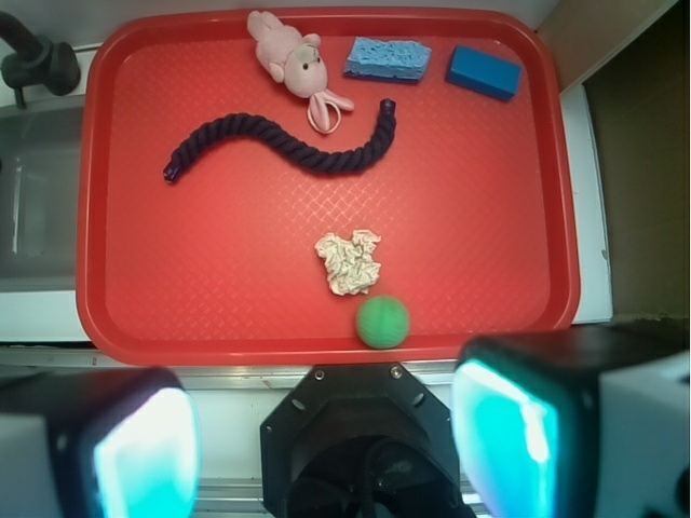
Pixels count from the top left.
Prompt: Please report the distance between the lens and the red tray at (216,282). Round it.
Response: 30 cm

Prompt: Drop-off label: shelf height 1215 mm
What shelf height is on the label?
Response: 1215 mm

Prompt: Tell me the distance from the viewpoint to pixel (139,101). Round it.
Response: 31 cm

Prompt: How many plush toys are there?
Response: There is one plush toy.

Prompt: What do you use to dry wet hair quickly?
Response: A hair dryer

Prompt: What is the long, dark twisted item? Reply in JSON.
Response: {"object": "rope"}

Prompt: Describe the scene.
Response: A red tray holds several small items, including a plush toy, a twisted rope, a crumpled cream item, a green ball and two blue blocks, one of them sponge-like. Parts of a gripper show at the bottom of the view, and a grey basin with a dark fixture is on the left.

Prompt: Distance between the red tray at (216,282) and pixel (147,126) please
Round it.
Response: 16 cm

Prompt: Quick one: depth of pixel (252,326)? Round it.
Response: 30 cm

